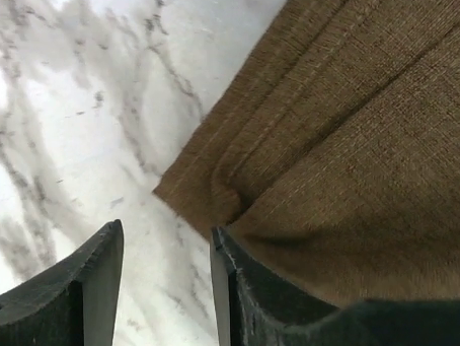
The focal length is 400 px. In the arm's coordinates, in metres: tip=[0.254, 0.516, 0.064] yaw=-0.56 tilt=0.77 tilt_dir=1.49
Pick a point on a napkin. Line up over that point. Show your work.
Napkin: pixel (360, 139)
Where the gripper would land: (202, 208)
Error right in the image ~ 0.064 m
Error up in the image ~ 0.033 m
Image right, in the arm's axes = (cos(yaw), sin(yaw)) = (cos(-0.56), sin(-0.56)) = (0.847, -0.531)
Image up, in the arm's axes = (-sin(yaw), cos(yaw)) = (0.531, 0.847)
Move = error right * image right + error up * image up = 0.064 * (0.847, -0.531) + 0.033 * (0.531, 0.847) = (0.072, -0.006) m
Target = tip + move = (0.254, 0.516) + (0.072, -0.006) = (0.326, 0.510) m
Distance to move = sqrt(0.072**2 + (-0.006)**2) = 0.072 m
Lined up already (within 0.02 m)? 0.072 >= 0.02, so no
